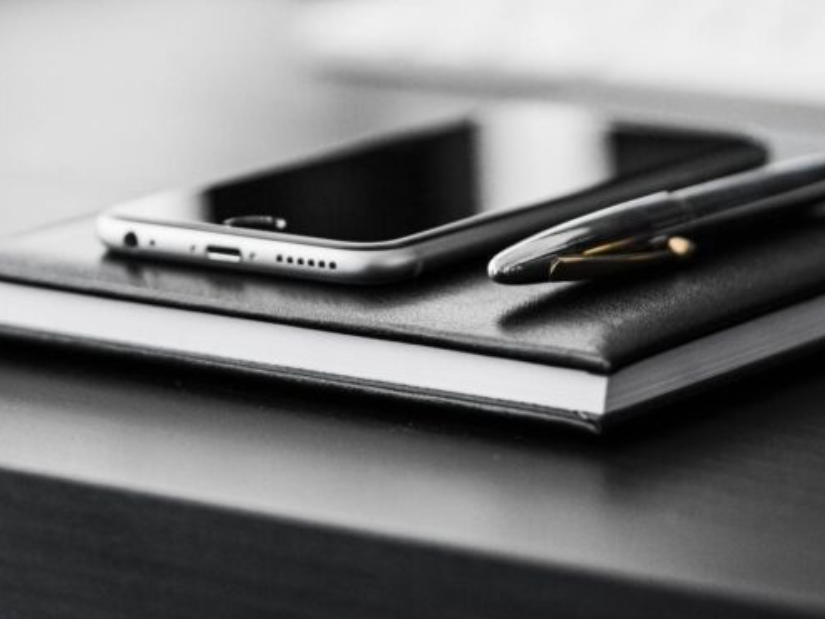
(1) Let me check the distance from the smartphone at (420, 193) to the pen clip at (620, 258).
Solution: 5.8 cm
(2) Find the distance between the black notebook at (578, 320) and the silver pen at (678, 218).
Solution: 4.4 cm
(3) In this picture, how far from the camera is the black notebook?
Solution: 55.8 cm
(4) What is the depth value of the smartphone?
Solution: 62.6 cm
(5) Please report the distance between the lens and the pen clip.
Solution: 58.0 cm
